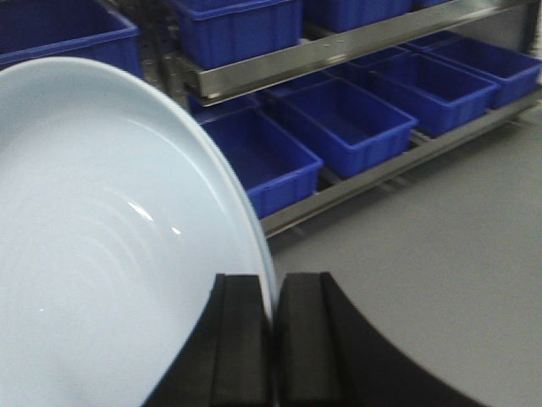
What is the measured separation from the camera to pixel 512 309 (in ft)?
4.31

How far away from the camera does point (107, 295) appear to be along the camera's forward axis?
0.553 feet

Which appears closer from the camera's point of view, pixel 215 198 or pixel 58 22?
pixel 215 198

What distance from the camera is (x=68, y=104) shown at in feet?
0.56

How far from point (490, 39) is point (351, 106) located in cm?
108.8

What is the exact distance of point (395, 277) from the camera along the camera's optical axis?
58.59 inches

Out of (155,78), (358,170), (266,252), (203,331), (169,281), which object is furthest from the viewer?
(358,170)

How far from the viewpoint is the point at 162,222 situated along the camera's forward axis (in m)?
0.16

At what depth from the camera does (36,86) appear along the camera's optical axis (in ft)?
0.55

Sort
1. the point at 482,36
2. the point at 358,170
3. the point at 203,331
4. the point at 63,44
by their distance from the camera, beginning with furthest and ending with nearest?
the point at 482,36 → the point at 358,170 → the point at 63,44 → the point at 203,331

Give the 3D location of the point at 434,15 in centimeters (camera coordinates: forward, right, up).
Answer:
(155.0, 59.9, 63.5)

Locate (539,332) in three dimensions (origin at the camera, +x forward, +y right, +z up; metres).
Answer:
(1.232, 0.786, -0.420)

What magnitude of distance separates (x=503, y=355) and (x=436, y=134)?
1011 millimetres

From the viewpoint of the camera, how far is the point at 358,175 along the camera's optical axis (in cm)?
168.1

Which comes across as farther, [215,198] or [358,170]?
[358,170]

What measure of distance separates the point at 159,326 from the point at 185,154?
67mm

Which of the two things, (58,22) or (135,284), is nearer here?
(135,284)

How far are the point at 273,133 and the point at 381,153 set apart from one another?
1.469 feet

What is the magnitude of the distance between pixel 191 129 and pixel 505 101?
7.398 feet

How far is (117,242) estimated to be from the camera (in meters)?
0.17

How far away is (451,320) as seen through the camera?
1.31 metres

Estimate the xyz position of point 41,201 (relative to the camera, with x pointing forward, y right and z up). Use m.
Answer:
(0.174, -0.094, -0.005)

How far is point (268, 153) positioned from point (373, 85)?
2.309ft
